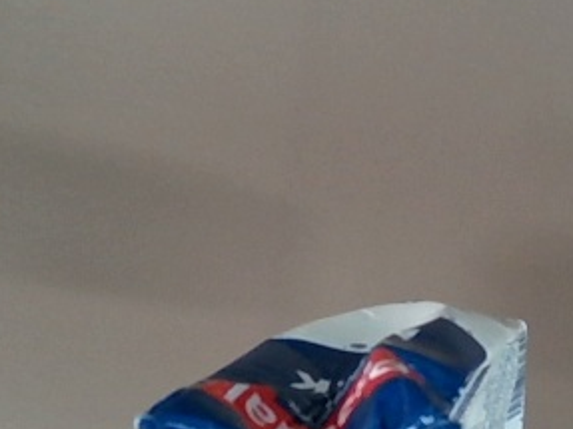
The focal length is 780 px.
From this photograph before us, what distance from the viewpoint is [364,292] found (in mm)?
545

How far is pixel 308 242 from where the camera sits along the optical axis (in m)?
0.54

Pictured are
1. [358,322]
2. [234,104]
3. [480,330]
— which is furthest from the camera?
[234,104]

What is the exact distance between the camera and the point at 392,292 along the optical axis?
54.0 cm

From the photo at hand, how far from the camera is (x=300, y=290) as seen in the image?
555 mm

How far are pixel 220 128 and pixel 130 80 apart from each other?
0.215 feet

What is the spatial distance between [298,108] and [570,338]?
0.25 metres

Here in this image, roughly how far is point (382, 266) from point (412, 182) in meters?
0.06

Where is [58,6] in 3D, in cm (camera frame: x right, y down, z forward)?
(-14.3, -13.0, 52.2)

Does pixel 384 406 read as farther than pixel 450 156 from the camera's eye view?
No

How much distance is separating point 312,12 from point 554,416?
0.33 meters

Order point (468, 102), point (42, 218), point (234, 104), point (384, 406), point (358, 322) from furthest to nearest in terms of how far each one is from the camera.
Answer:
1. point (42, 218)
2. point (234, 104)
3. point (468, 102)
4. point (358, 322)
5. point (384, 406)

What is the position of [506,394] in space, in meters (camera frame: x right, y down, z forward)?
(0.069, 0.056, 0.232)

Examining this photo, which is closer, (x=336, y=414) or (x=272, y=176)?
(x=336, y=414)

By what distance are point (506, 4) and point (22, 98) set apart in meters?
0.32

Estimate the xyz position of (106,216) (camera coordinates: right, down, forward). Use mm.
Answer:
(-126, 3, 567)

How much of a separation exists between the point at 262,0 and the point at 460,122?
0.14 m

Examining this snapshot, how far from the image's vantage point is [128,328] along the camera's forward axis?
596 mm

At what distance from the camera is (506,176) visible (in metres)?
0.50

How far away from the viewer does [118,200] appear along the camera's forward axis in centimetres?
56.0

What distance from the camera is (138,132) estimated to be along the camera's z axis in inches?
21.25

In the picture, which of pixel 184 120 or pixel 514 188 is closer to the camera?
pixel 514 188

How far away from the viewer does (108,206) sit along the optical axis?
0.56 metres
